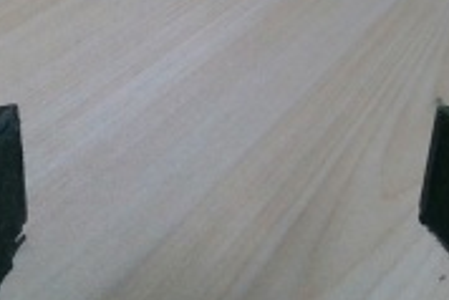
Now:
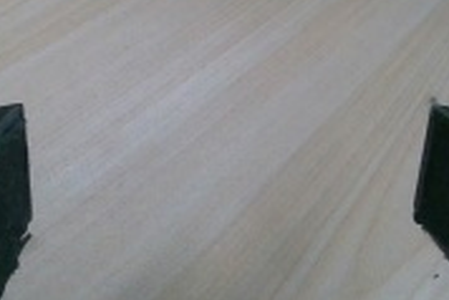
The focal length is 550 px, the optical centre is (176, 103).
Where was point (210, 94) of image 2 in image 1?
[163, 88]
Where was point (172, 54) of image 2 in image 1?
[125, 47]
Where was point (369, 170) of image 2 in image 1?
[328, 164]
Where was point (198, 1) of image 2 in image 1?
out of view
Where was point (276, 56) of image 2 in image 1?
[234, 48]
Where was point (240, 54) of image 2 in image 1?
[197, 46]
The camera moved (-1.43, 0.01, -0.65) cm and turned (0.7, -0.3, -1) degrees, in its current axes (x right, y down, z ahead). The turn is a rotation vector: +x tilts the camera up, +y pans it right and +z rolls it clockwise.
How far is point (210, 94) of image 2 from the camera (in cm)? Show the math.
Match in image 1: (163, 88)
Lens distortion: small
With the camera's turn undone = (163, 88) rotated by (-0.7, 0.3, 1) degrees = (166, 95)
Disparity in x = 166 - 210 = -44 px
Pixels from centre = 166 - 176 = -10 px
Depth = (focal length · move right - pixels from centre · move ahead) / disparity = (550 · (-1.43) - (-10) · (-0.65)) / (-44) = (-786.5 - 6.5) / (-44) = -793 / (-44) = 18.0 cm
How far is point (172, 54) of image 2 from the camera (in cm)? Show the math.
Match in image 1: (125, 47)
Lens distortion: small
With the camera's turn undone = (125, 47) rotated by (-0.7, 0.3, 1) degrees = (129, 53)
Disparity in x = 129 - 172 = -43 px
Pixels from centre = 129 - 176 = -47 px
Depth = (focal length · move right - pixels from centre · move ahead) / disparity = (550 · (-1.43) - (-47) · (-0.65)) / (-43) = (-786.5 - 30.55) / (-43) = -817.05 / (-43) = 19.0 cm
